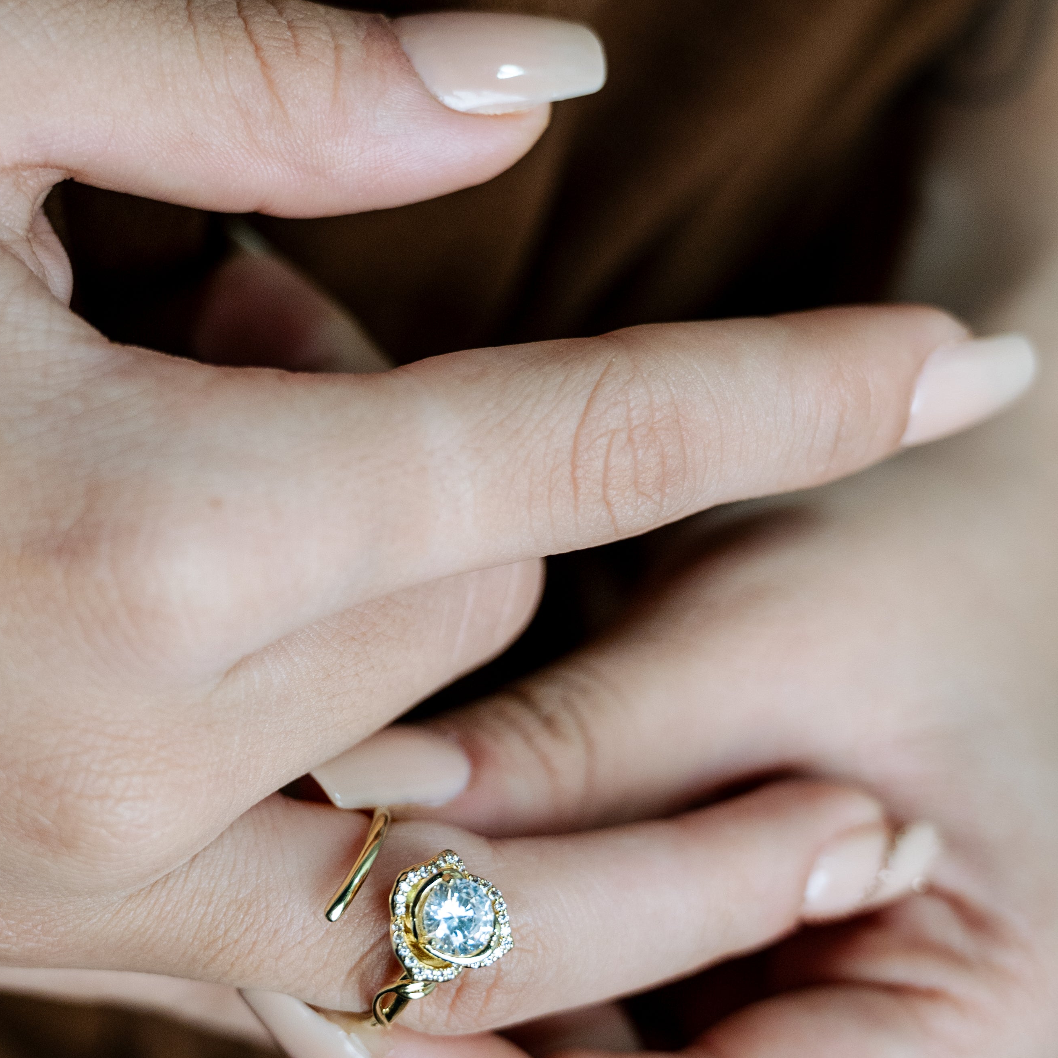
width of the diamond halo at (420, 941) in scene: 0.011 metres
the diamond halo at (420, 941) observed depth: 0.155 metres
